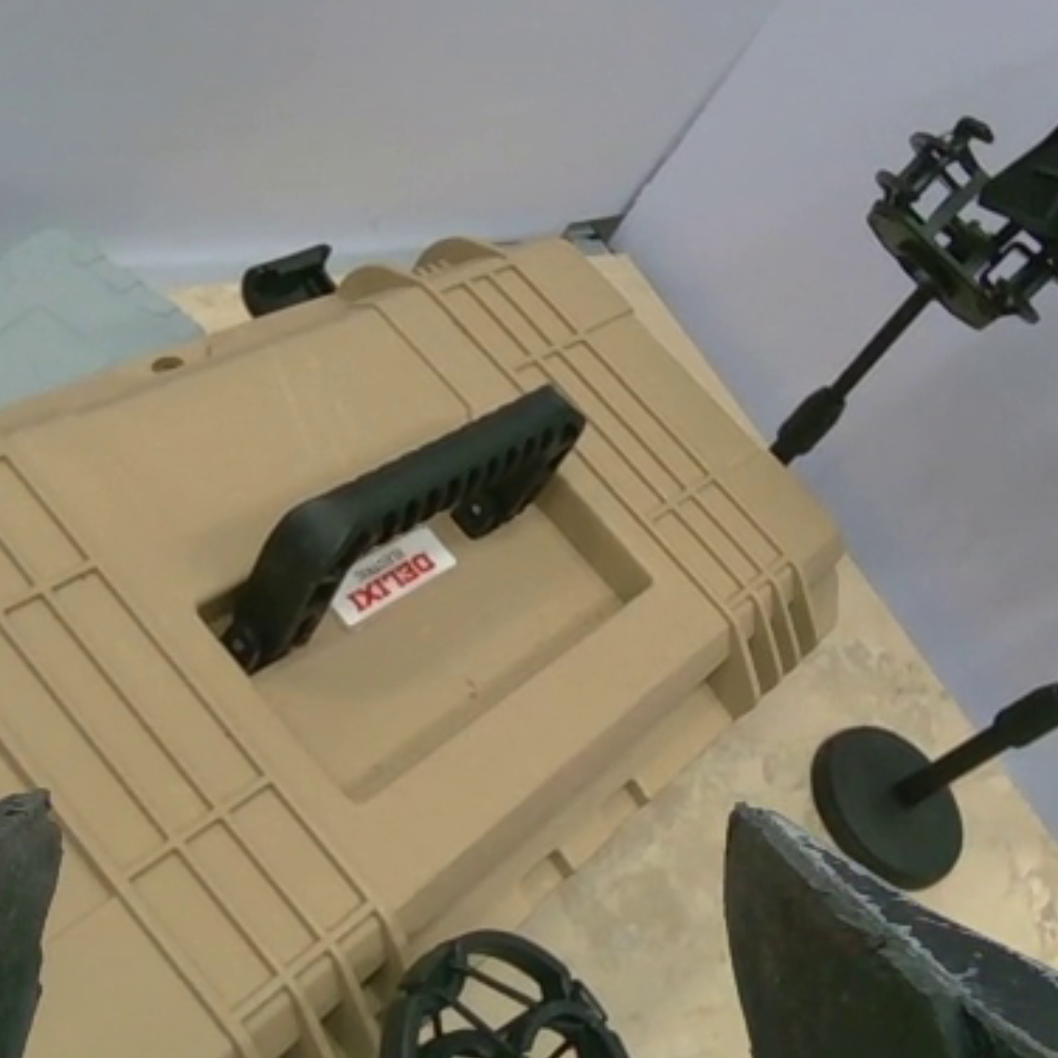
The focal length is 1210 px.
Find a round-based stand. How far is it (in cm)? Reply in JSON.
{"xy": [899, 837], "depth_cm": 74.8}
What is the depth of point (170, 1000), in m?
0.305
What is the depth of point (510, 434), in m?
0.402
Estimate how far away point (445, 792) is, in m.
0.374
